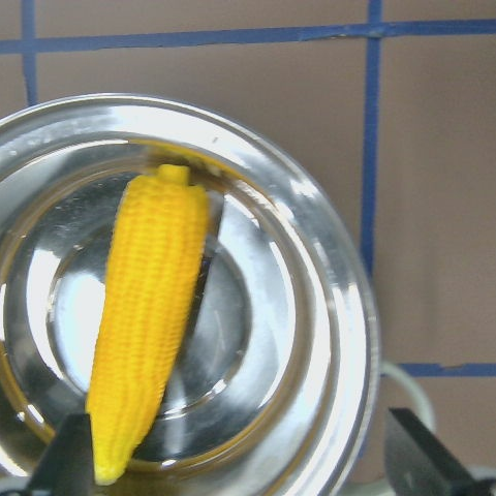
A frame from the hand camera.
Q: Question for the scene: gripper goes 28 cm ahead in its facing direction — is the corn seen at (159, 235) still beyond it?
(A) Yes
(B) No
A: (B)
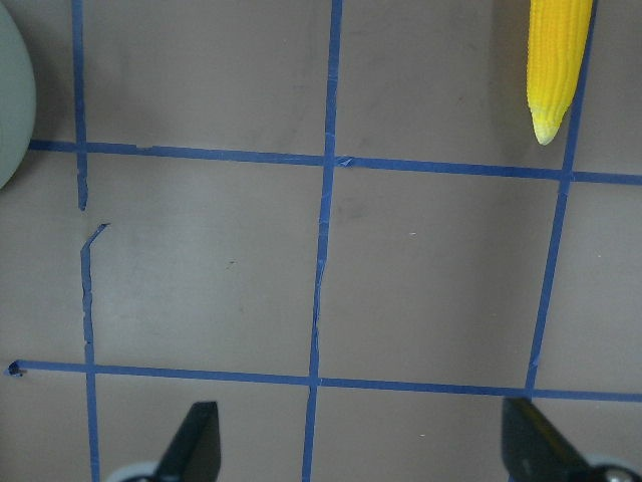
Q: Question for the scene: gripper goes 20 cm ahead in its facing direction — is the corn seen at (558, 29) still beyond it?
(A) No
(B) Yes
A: (B)
